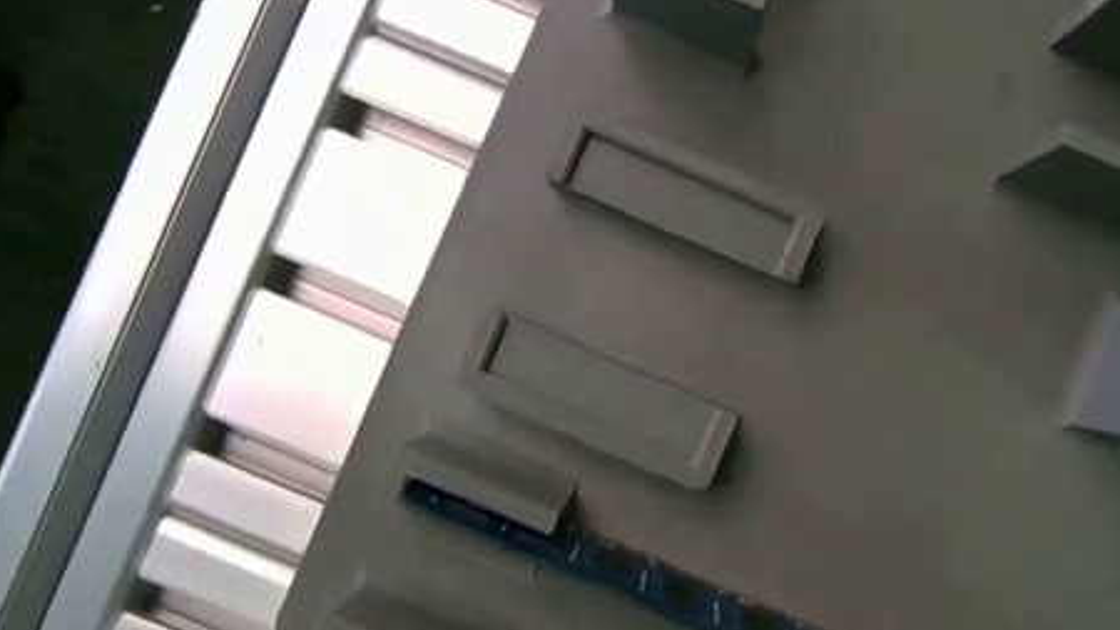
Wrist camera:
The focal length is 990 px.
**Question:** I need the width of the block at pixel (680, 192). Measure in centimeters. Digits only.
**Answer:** 1.8

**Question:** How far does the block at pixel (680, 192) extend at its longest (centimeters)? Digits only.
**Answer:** 5.5

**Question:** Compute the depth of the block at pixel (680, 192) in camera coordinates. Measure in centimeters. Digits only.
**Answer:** 21.0

